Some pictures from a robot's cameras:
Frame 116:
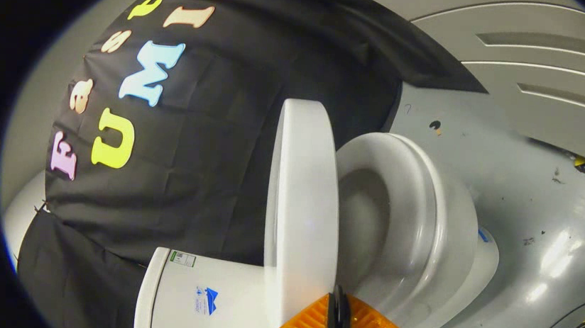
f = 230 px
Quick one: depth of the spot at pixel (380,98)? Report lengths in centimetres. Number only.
111

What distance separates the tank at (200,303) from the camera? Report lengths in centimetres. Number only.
38

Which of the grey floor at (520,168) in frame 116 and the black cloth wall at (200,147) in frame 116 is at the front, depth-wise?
grey floor

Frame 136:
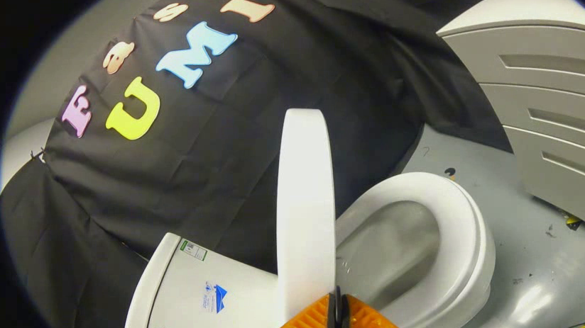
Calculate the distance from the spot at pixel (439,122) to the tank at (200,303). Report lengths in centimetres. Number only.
125

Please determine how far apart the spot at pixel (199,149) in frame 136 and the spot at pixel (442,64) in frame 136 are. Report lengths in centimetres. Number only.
114

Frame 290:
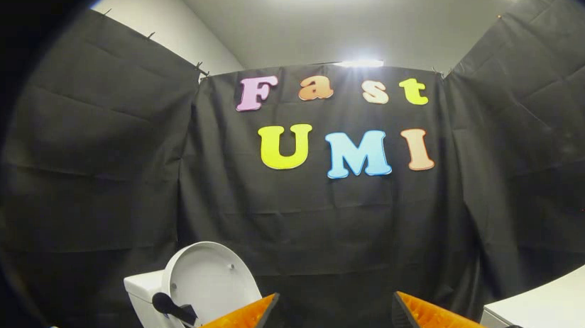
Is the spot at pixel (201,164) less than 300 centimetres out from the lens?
Yes.

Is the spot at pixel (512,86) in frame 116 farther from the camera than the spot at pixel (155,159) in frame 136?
No.

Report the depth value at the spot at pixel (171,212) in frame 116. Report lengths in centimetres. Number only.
107

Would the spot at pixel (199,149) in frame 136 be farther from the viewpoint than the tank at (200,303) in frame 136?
Yes.

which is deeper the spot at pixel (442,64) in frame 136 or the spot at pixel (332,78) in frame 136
spot at pixel (332,78) in frame 136

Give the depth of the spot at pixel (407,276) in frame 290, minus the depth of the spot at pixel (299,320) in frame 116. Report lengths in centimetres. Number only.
92

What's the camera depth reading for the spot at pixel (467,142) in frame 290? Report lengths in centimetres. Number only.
110

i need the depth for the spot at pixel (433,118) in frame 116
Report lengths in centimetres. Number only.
78

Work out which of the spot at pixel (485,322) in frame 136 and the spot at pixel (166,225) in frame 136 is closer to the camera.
spot at pixel (485,322) in frame 136

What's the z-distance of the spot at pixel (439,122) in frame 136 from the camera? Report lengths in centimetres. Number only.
99

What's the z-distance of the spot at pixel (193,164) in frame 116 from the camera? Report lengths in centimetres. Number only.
106

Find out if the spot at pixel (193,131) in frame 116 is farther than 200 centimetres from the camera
No.

